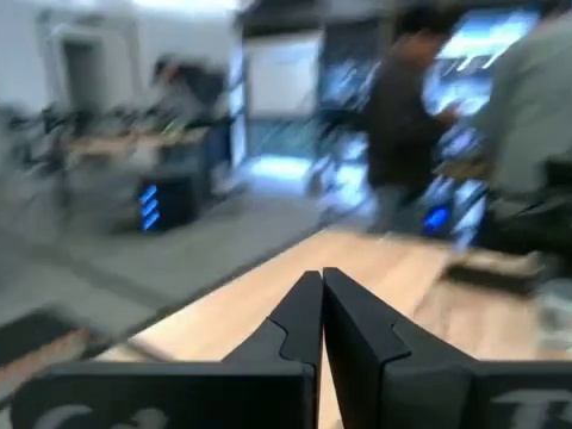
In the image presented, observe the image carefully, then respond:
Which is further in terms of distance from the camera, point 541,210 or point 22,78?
point 22,78

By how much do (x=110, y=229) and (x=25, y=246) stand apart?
0.64 metres

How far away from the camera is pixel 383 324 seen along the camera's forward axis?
0.07 metres

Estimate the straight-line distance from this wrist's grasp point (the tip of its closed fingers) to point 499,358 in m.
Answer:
0.55

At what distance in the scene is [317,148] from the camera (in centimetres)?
436.6

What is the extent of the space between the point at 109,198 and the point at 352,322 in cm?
400.5

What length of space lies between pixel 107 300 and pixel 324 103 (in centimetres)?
301.1

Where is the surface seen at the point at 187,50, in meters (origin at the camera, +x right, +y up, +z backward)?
(-1.109, 1.848, -4.344)

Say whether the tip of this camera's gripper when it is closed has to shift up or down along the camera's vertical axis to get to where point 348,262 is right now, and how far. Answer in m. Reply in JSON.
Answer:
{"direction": "down", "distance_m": 0.042}

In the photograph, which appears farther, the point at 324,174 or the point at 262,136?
the point at 262,136

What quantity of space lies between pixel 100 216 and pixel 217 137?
59.84 inches

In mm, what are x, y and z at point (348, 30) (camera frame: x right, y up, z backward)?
(637, 1875, -3933)

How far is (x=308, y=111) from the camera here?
433.6cm

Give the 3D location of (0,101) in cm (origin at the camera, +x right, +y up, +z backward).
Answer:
(-254.8, 100.5, -340.1)

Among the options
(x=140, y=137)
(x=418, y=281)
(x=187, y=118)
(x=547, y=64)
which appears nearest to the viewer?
(x=418, y=281)

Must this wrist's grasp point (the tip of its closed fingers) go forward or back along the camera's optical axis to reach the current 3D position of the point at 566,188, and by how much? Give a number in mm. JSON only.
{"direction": "forward", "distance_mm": 423}

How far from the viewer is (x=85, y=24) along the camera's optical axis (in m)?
3.70

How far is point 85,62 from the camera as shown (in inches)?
148.06

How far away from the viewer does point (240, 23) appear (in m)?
4.44

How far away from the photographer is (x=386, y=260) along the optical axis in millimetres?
501

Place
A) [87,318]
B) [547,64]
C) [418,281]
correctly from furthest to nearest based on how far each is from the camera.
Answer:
[87,318]
[547,64]
[418,281]

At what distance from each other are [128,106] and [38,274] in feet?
7.04

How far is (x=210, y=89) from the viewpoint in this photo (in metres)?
4.27

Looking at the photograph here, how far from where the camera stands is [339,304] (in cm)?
8.4

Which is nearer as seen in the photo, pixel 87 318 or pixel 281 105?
pixel 87 318

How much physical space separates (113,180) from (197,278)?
1696mm

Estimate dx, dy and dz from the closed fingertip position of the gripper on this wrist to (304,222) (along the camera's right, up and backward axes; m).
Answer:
(0.161, -0.052, -3.478)
